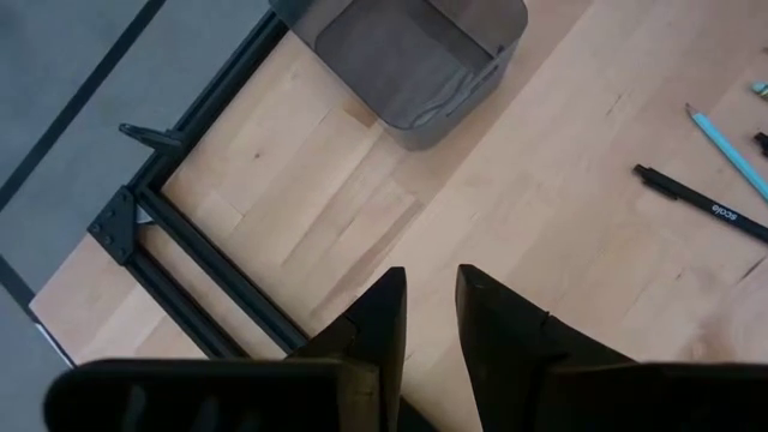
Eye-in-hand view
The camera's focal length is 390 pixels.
The depth of the pencil near (732, 154) is 12.5 in.
With respect to the fingers, the pencil near (732, 154) is located on the right.
Measured in the wrist cam image, the grey bin near (417, 53)'s vertical distance from the end effector's aim line is 3.1 in up.
Along where the gripper points, the separation between its tips and the grey bin near (417, 53) is 12.7 in.
The off-center distance of the black frame rail near (139, 205) from the gripper centerline is 10.4 in to the left.
The left/right gap between the gripper fingers and the black pen near (657, 180) measures 8.5 in to the right.
